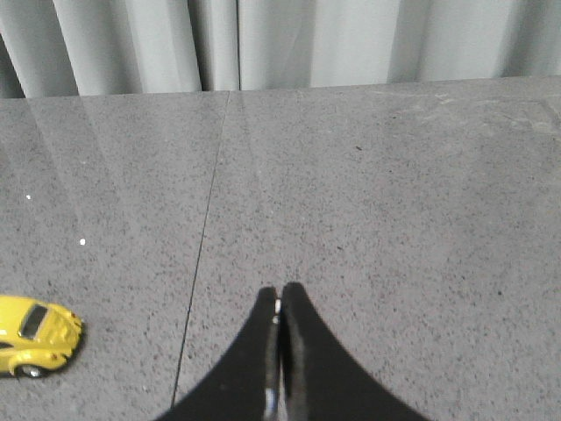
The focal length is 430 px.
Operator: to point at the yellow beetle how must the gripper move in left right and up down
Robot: Left by 0.159 metres / down by 0.109 metres.
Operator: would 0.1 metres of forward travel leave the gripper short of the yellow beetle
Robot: Yes.
